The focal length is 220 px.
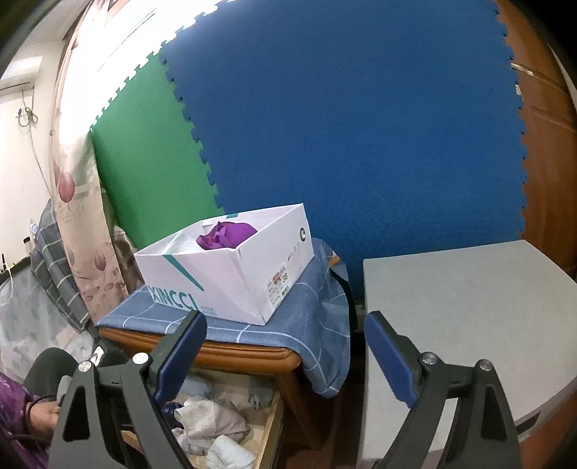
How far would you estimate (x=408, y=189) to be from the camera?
490 mm

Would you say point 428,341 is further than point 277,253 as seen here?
No

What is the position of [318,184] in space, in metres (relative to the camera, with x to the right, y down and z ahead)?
(0.089, -0.168, 0.555)

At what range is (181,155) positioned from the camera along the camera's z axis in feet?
2.033

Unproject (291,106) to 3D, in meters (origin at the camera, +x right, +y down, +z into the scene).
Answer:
(0.018, -0.357, 0.477)

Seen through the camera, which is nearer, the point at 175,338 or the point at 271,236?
the point at 175,338

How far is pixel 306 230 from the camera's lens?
0.443m

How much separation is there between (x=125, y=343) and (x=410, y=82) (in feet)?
2.788

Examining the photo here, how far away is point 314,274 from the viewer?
0.427 metres

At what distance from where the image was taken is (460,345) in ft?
0.634

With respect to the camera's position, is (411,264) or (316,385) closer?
(316,385)

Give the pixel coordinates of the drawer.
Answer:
(271, 433)

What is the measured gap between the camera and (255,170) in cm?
58.4

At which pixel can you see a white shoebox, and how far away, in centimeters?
(231, 267), 27.0 centimeters

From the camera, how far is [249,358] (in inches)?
9.93

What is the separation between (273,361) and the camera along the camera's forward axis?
9.63 inches

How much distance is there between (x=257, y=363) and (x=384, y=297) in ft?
0.747

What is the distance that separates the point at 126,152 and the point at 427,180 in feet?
3.403

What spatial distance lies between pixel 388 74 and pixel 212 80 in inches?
18.50
